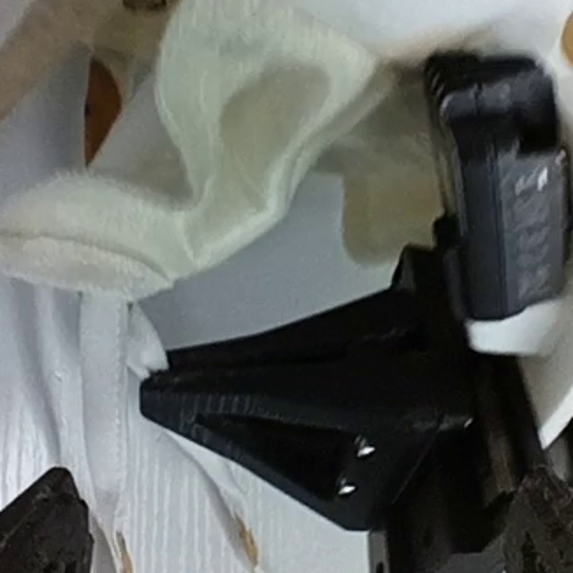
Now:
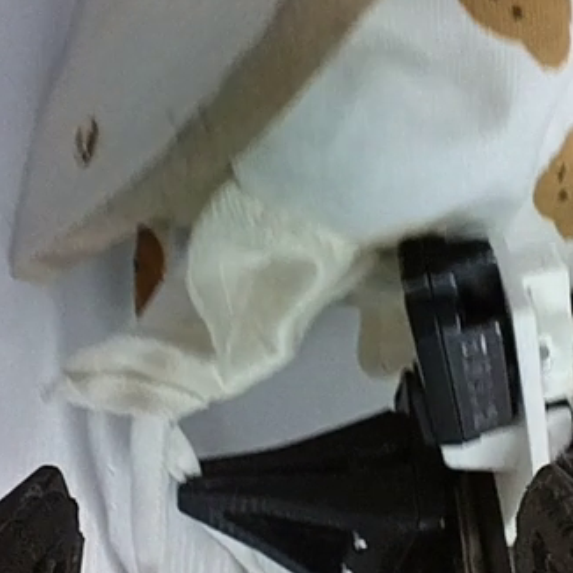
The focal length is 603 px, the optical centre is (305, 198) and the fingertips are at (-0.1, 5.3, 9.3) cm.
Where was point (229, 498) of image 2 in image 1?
[203, 397]
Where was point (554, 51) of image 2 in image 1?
out of view
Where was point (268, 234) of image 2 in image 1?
[268, 26]
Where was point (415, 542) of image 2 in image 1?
[433, 445]
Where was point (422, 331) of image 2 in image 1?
[471, 155]
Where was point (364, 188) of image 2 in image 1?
out of view
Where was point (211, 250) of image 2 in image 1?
[191, 52]
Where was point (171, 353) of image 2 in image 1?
[130, 205]
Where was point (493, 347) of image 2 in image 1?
[553, 185]
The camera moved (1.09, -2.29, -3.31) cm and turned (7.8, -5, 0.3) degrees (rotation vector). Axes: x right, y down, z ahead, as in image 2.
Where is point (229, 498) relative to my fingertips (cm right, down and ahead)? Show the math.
In image 1: (203, 397)
Lens distortion: too large to triangulate
Estimated depth ≈ 17.7 cm
Right of the camera ≈ -2.5 cm
Down from the camera ≈ 9.7 cm
From the fingertips = (right, down, depth) − fingertips = (-2.5, 9.7, 17.7) − (-0.1, 5.3, 9.3) = (-2.4, 4.4, 8.4) cm
Would the fingertips close on that exact spot? no
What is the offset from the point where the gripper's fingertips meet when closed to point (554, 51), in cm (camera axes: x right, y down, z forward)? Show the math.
In image 1: out of view, so can't triangulate
Estimated depth ≈ 13.9 cm
Right of the camera ≈ 6.2 cm
Down from the camera ≈ -3.7 cm
From the fingertips = (right, down, depth) − fingertips = (6.2, -3.7, 13.9) − (-0.1, 5.3, 9.3) = (6.3, -9.0, 4.6) cm
Would the fingertips close on that exact spot? no
